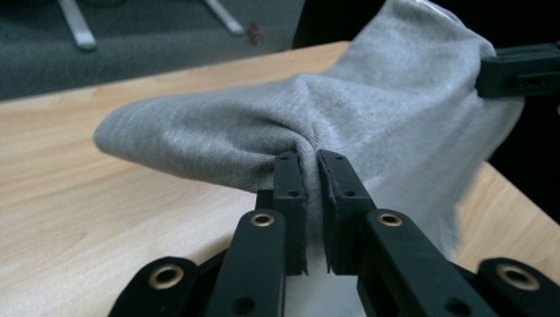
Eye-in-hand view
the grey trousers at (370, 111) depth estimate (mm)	128
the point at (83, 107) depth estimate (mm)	318
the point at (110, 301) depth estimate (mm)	221
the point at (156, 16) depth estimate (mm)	1523
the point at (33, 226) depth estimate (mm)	236
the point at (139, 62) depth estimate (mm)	1282
